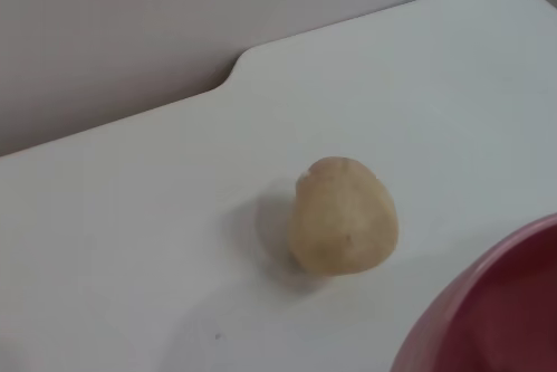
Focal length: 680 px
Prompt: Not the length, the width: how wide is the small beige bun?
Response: Around 54 millimetres

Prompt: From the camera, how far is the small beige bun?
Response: Around 334 millimetres

